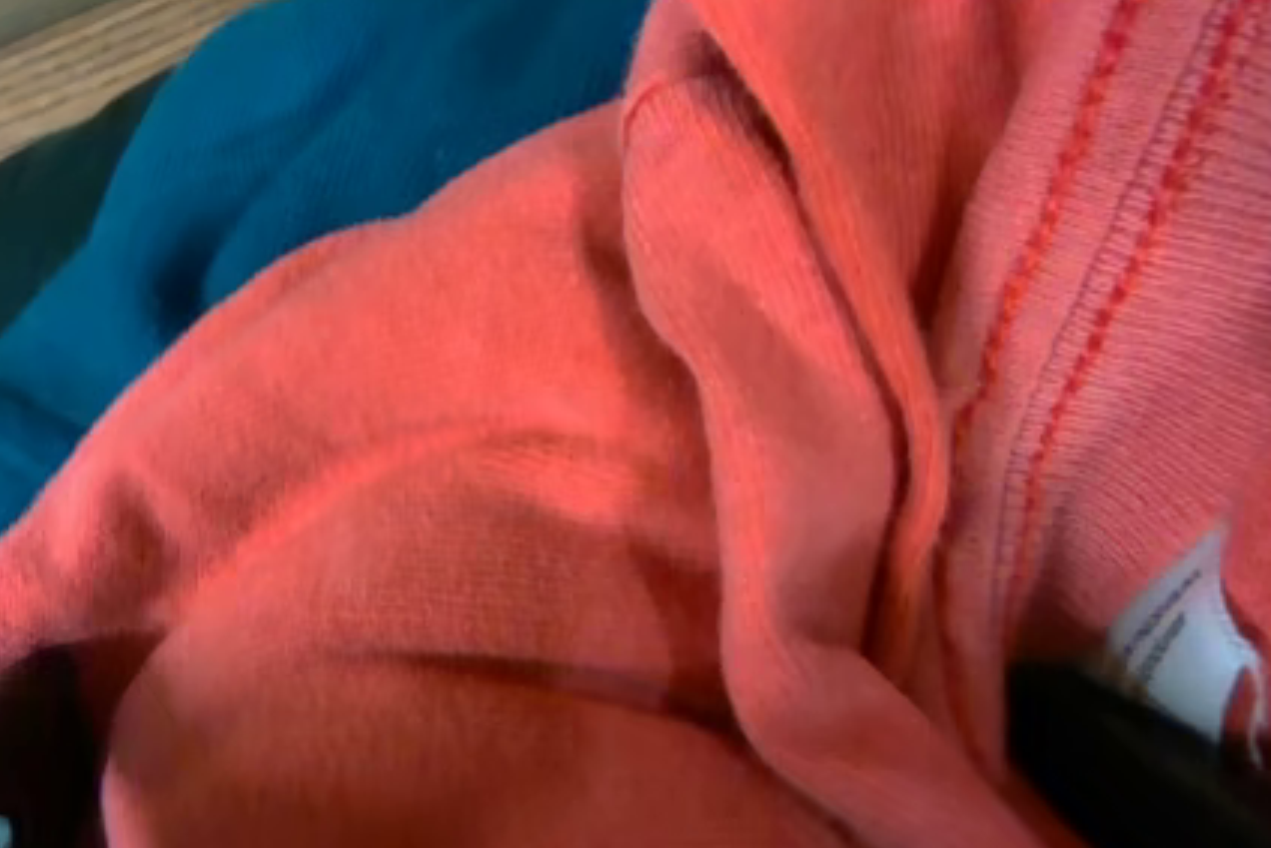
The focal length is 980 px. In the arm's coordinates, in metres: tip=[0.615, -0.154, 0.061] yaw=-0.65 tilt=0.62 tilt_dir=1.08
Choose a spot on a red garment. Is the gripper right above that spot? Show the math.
Red garment: at (556, 549)
Going straight down, the gripper lands at: (561, 704)
Offset right in the picture ≈ 0.001 m
Offset up in the picture ≈ 0.015 m
Picture right, in the arm's axes = (cos(yaw), sin(yaw)) = (cos(-0.65), sin(-0.65)) = (0.796, -0.605)
Picture up, in the arm's axes = (-sin(yaw), cos(yaw)) = (0.605, 0.796)
Move = offset right × picture right + offset up × picture up = 0.001 × (0.796, -0.605) + 0.015 × (0.605, 0.796) = (0.010, 0.011) m
Goal = tip + move = (0.615, -0.154) + (0.010, 0.011) = (0.625, -0.143) m
Length of the move = √(0.010² + 0.011²) = 0.015 m
Lined up (within 0.02 m)? 0.015 < 0.02, so yes
